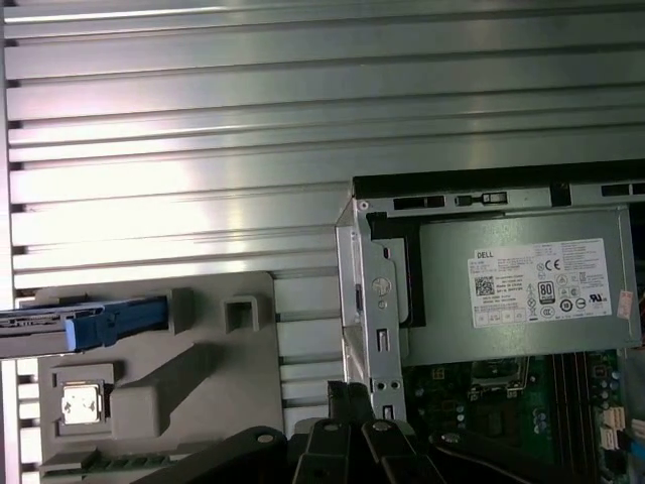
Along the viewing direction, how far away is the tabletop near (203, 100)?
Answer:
378 millimetres
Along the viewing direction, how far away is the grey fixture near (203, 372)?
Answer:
344 millimetres
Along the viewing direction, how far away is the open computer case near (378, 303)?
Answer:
200 millimetres
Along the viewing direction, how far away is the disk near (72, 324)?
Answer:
204 millimetres
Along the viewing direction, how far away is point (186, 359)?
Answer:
306 millimetres
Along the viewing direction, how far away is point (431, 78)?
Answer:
383 millimetres
